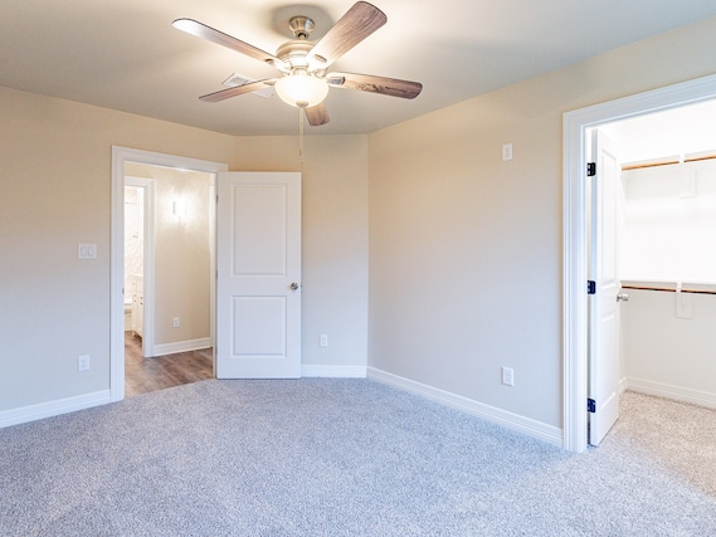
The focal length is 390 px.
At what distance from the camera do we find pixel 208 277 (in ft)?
16.3

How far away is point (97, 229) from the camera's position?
301 centimetres

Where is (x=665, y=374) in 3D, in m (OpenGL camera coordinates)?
(2.55, -0.88, -3.33)

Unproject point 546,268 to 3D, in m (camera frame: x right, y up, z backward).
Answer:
(1.22, 0.00, -2.56)

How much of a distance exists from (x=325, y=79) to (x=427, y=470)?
213 cm

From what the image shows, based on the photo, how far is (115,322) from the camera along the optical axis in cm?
310

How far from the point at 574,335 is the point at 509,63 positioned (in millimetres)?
1696

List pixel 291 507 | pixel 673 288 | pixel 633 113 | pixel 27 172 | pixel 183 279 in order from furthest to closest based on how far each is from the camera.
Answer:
1. pixel 183 279
2. pixel 673 288
3. pixel 27 172
4. pixel 633 113
5. pixel 291 507

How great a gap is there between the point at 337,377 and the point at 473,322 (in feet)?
4.98

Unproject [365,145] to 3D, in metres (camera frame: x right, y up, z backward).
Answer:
(0.07, 1.20, -3.78)

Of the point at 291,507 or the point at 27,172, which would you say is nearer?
the point at 291,507

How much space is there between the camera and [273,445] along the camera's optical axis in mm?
2405

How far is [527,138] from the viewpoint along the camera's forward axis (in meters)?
2.64

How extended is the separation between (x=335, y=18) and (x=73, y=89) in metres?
2.03

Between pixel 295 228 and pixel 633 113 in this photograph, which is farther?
pixel 295 228

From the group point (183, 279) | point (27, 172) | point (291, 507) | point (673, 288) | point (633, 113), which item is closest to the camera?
point (291, 507)

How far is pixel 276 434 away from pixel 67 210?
2284 millimetres

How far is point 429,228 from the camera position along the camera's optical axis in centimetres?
324

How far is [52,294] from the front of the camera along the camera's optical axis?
2.82m

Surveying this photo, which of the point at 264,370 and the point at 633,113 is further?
the point at 264,370

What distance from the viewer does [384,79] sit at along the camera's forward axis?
1897 mm

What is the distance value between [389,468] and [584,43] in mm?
2571

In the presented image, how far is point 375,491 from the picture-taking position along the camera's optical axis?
1.98 m
